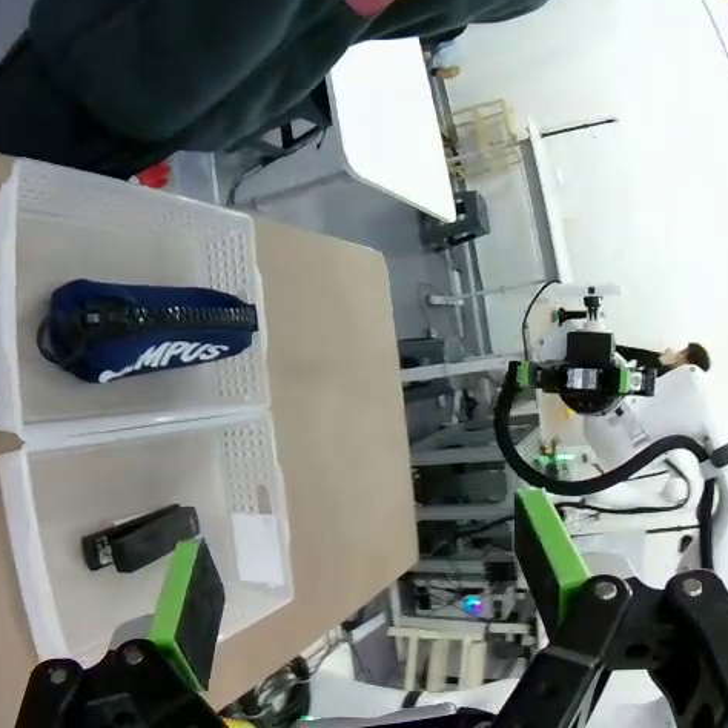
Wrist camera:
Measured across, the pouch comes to 82 mm.
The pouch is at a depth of 430 mm.
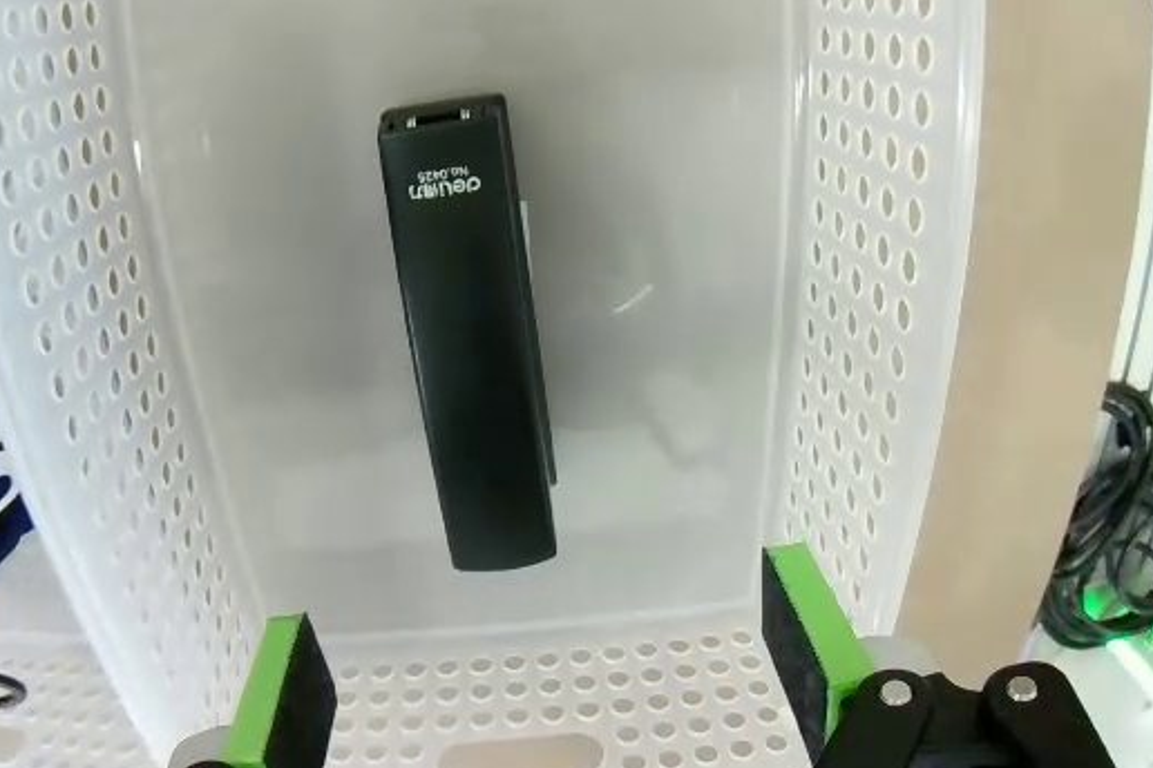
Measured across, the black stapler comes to 29 mm.
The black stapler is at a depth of 185 mm.
